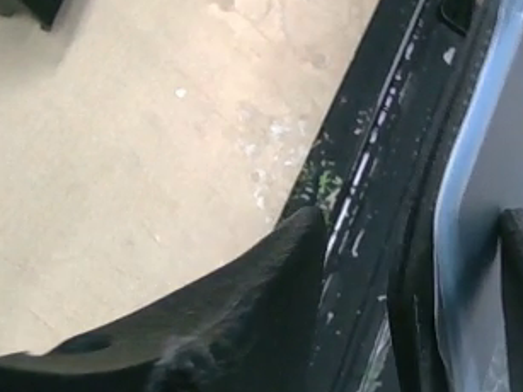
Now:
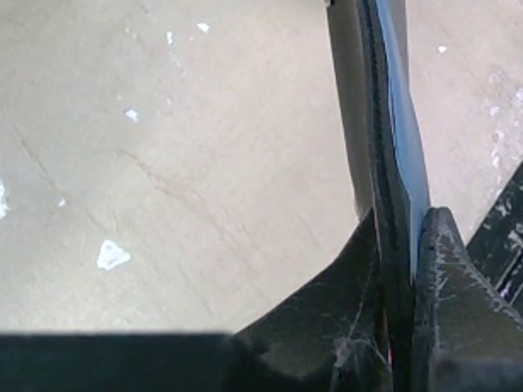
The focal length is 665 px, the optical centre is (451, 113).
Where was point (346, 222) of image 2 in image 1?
[93, 304]
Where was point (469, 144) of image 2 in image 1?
[227, 189]
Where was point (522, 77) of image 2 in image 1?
[274, 109]
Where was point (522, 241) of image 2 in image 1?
hidden
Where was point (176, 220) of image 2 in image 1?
out of view
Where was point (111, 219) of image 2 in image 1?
out of view
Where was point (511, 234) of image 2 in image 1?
hidden
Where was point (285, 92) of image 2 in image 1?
out of view
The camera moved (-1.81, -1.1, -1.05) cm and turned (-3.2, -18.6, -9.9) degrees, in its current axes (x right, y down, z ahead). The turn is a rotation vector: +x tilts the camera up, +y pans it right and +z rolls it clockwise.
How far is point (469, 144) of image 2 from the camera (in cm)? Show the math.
Match in image 1: (227, 189)
Lens distortion: small
With the camera's turn undone = (227, 189) rotated by (3.2, 18.6, 9.9) degrees = (444, 129)
Parallax in x = 444 − 469 = -25 px
Pixels from centre = 444 − 451 = -7 px
Depth = (focal length × move right − pixels from centre × move ahead) / parallax = (665 × (-1.81) − (-7) × (-1.05)) / (-25) = (-1203.65 − 7.35) / (-25) = -1211 / (-25) = 48.4 cm
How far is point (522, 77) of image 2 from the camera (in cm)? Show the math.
Match in image 1: (274, 109)
Lens distortion: small
With the camera's turn undone = (274, 109) rotated by (3.2, 18.6, 9.9) degrees = (499, 61)
Parallax in x = 499 − 522 = -23 px
Pixels from centre = 499 − 451 = 48 px
Depth = (focal length × move right − pixels from centre × move ahead) / parallax = (665 × (-1.81) − 48 × (-1.05)) / (-23) = (-1203.65 − (-50.4)) / (-23) = -1153.25 / (-23) = 50.1 cm
